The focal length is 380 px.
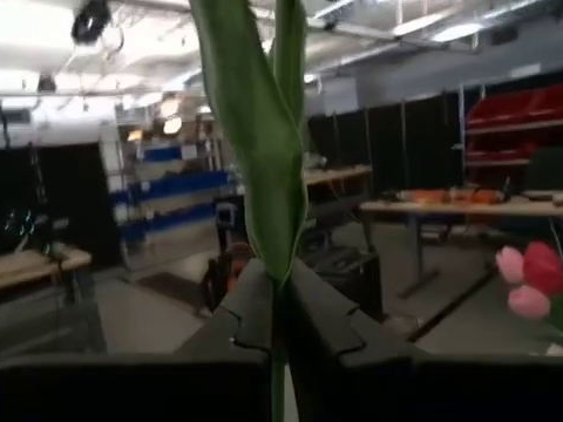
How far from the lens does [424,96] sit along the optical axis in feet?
16.183

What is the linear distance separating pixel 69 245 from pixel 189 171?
3025mm

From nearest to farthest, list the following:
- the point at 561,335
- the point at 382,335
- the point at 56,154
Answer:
the point at 382,335 → the point at 561,335 → the point at 56,154

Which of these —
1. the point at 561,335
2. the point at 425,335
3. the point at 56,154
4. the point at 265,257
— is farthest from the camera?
the point at 56,154

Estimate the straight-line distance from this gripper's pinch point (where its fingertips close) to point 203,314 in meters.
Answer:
3.430

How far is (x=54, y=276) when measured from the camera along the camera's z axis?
2.206 m

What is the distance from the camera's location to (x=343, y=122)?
5452mm

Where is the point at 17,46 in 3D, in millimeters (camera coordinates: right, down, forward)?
(-2833, -1770, 3825)

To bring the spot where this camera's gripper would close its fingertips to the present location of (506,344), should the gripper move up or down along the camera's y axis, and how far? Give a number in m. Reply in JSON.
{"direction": "down", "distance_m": 0.800}

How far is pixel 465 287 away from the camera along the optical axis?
130.22 inches

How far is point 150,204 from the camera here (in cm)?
516.6

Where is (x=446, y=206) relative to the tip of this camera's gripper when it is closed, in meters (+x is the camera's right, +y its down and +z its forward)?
(1.200, -0.050, 2.778)

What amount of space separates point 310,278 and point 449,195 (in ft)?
10.503

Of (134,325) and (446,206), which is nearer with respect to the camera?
(446,206)

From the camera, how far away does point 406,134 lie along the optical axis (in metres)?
5.128

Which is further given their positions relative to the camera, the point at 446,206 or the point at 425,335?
the point at 446,206

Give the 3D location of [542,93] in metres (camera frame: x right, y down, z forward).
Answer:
(2.410, -1.094, 3.715)

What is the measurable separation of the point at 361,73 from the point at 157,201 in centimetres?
344.2

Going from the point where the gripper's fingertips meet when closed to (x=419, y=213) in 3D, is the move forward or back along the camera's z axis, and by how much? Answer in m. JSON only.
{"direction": "forward", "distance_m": 2.927}

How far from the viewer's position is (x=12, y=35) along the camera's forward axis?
11.991ft

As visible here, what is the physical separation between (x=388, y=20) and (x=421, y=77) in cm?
96.9

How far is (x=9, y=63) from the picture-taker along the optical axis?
162.69 inches

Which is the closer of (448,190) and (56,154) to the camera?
(448,190)

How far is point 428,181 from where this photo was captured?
4.790 metres

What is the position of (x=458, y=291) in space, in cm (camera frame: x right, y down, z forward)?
(145.9, 66.9, 326.8)

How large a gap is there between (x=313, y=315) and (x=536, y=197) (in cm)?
325.8

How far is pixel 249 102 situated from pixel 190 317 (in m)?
3.459
